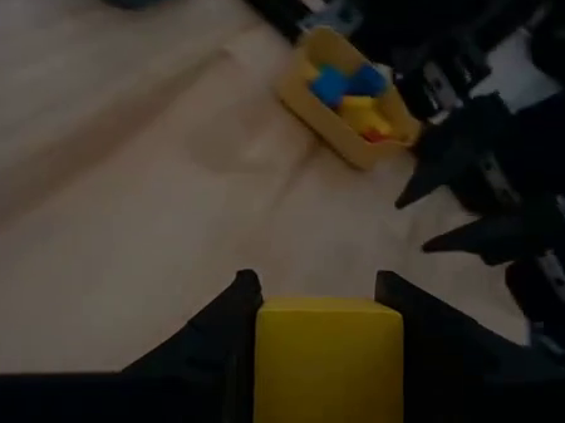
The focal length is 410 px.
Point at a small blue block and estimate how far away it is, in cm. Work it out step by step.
Position in the image: (367, 80)
Edge pixels: (366, 96), (369, 65)
Span in the image = √((369 − 366)² + (96 − 65)²) = 31 px
Actual span ≈ 3.4 cm
Distance = focal length × actual span / span in the image = 410 × 3.4 / 31 = 45.0 cm
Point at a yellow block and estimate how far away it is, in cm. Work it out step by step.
Position in the image: (328, 339)
Edge pixels: (255, 372), (402, 372)
Span in the image = 402 − 255 = 147 px
Actual span ≈ 3.0 cm
Distance = focal length × actual span / span in the image = 410 × 3.0 / 147 = 8.4 cm
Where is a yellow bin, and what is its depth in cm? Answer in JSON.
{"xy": [323, 48], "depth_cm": 45.7}
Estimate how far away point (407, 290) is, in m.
0.09
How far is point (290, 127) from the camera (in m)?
0.42
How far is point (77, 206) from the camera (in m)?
0.25
